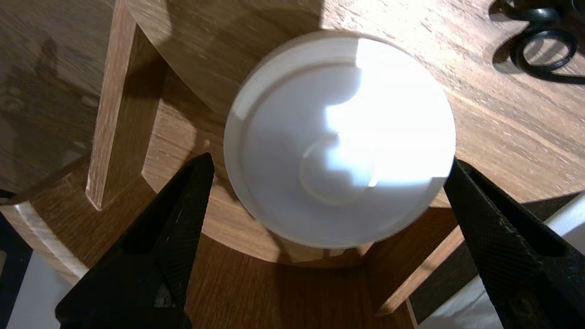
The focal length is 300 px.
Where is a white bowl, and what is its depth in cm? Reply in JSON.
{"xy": [340, 136], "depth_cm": 9.1}
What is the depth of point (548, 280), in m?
0.061
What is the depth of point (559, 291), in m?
0.060
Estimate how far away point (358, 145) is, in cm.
9.2
